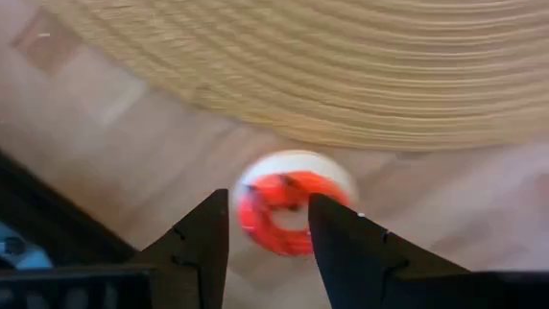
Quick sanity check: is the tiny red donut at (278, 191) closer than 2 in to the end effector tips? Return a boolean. true
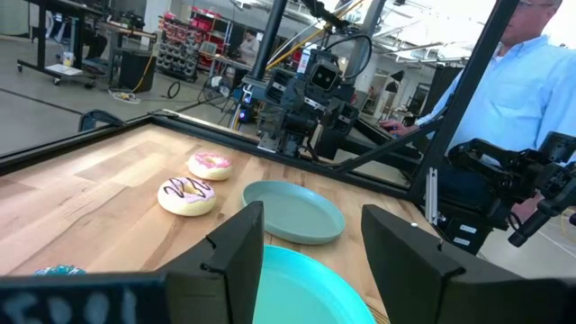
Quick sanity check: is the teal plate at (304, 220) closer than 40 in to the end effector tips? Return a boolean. true
